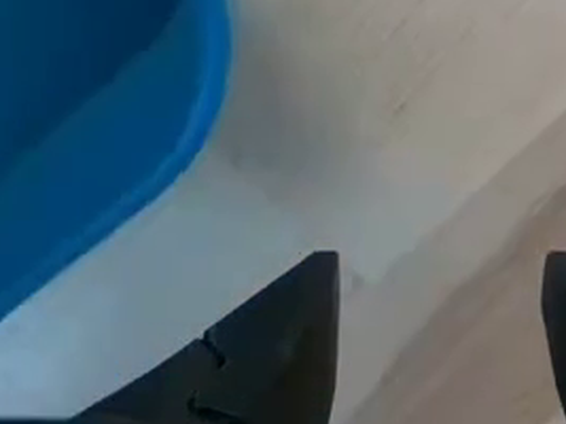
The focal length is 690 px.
From this vantage point, how far off is point [369, 410], in m? Return JSON.
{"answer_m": 0.159}
whats closer to the camera point [397, 11] or point [121, 249]
Return JSON.
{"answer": "point [397, 11]"}
Tell me the distance between the camera and point [109, 9]. [m] Return JSON.
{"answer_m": 0.125}
In terms of depth, which comes first from the camera: point [344, 369] or point [251, 382]? Return JSON.
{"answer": "point [251, 382]"}
What's the camera's distance to point [399, 162], in m? Return JSON.
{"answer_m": 0.136}
need distance point [399, 162] to point [369, 410]
[m] Return JSON.
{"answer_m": 0.060}
How far is point [121, 249] to point [344, 369], in m? Return JSON.
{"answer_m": 0.054}
